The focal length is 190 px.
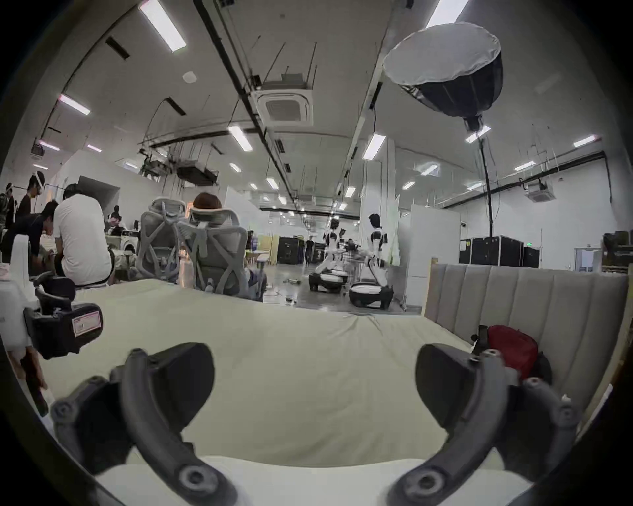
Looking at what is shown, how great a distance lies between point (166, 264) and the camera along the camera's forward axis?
52.85 inches

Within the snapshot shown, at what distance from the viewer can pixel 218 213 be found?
100.3 cm

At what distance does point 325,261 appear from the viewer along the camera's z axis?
12.703ft

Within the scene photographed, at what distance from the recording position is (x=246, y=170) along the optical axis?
7.045 meters

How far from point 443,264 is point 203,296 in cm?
140.2

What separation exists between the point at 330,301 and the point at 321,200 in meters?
5.535

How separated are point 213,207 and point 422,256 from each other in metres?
3.001

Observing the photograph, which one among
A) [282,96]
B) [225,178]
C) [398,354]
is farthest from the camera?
[225,178]

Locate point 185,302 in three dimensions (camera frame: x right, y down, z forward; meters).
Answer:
(-0.686, 0.259, 0.810)

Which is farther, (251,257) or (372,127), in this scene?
(372,127)

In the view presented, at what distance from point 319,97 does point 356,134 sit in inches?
56.33

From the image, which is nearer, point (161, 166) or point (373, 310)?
point (373, 310)

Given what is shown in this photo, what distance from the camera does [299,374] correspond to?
0.445m

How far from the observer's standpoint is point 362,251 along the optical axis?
9.294 ft

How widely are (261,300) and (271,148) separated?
199.89 inches

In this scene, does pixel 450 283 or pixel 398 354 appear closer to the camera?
pixel 398 354

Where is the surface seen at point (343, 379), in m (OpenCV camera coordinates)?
(0.073, 0.346, 0.435)

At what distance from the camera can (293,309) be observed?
1.021m

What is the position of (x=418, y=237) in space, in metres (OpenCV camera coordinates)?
(1.683, -0.259, 2.817)

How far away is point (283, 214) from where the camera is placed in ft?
25.271

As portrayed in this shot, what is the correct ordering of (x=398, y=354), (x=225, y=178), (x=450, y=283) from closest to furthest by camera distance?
(x=398, y=354), (x=450, y=283), (x=225, y=178)

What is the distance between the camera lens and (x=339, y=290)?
12.343ft

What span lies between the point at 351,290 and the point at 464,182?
7258mm
